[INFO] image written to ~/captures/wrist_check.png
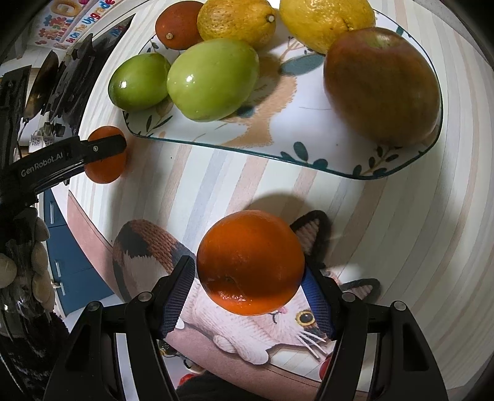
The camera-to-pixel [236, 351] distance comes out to six inches.
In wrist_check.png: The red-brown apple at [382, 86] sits two inches from the camera.
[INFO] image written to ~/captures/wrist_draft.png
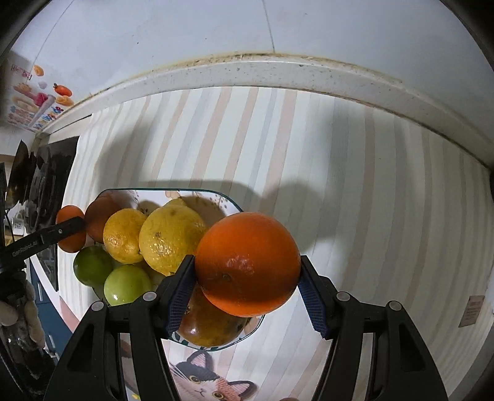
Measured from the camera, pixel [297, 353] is six inches away.
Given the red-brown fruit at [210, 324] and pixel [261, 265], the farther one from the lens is the red-brown fruit at [210, 324].
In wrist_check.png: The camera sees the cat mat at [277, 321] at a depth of five inches.
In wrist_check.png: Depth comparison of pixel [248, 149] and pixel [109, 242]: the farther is pixel [109, 242].
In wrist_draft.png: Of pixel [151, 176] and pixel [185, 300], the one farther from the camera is pixel [151, 176].
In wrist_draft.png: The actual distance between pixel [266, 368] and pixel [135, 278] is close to seven inches.
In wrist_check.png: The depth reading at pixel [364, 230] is four inches.
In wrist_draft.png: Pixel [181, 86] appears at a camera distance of nine inches.
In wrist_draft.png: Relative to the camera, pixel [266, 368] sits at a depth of six inches.
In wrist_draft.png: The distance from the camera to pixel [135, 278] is six inches.
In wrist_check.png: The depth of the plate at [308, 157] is four inches.
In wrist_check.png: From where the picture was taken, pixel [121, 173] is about seven inches away.
